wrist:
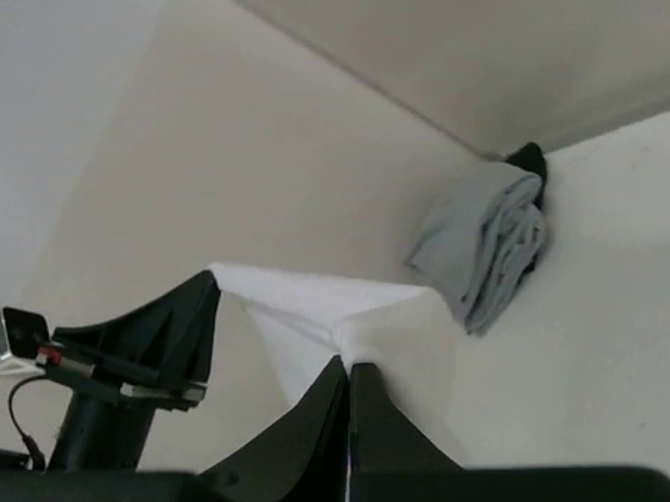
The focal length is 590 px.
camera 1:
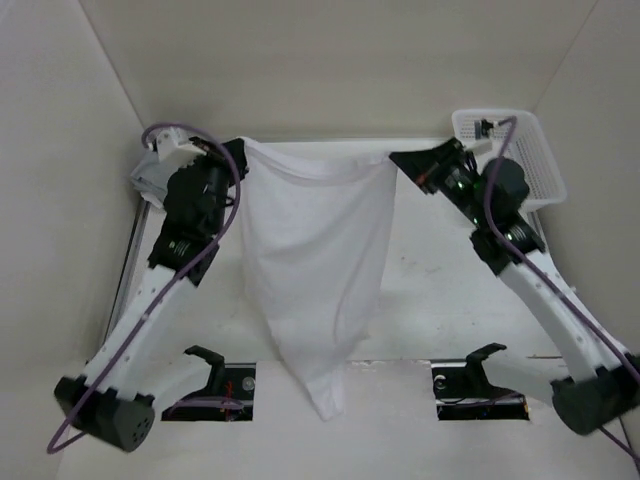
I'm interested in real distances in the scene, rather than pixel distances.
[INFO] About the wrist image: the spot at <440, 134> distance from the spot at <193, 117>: 16.1 in
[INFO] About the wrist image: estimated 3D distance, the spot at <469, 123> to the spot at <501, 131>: 2.1 in
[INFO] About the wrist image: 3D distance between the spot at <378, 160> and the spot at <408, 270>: 7.2 in
